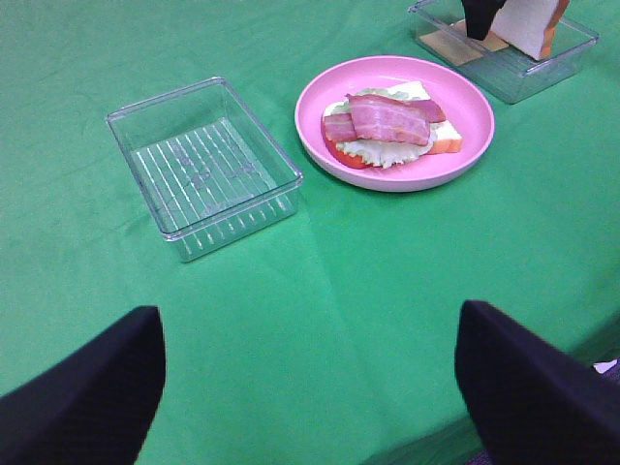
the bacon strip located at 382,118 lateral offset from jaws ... right: 7.8 centimetres
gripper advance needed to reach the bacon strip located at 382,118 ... 36.9 centimetres
